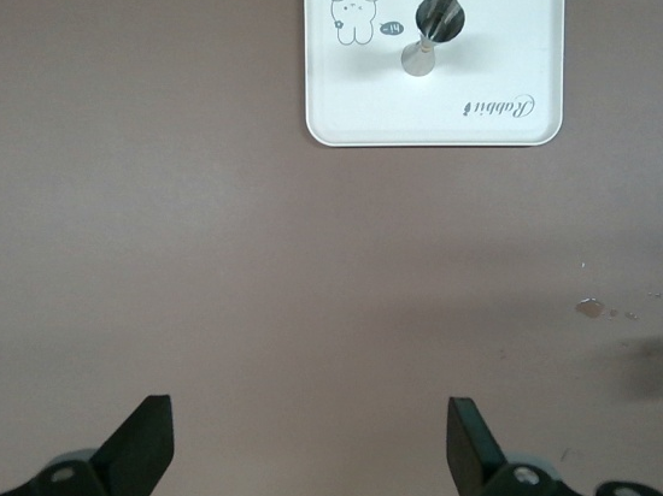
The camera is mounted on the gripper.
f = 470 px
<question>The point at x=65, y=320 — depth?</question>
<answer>0.574 metres.</answer>
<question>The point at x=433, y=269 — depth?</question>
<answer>0.575 metres.</answer>
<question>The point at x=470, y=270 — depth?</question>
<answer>0.576 metres.</answer>
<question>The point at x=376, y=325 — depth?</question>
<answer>0.579 metres.</answer>
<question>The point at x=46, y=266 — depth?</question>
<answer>0.568 metres.</answer>
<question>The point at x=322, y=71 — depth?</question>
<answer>0.555 metres.</answer>
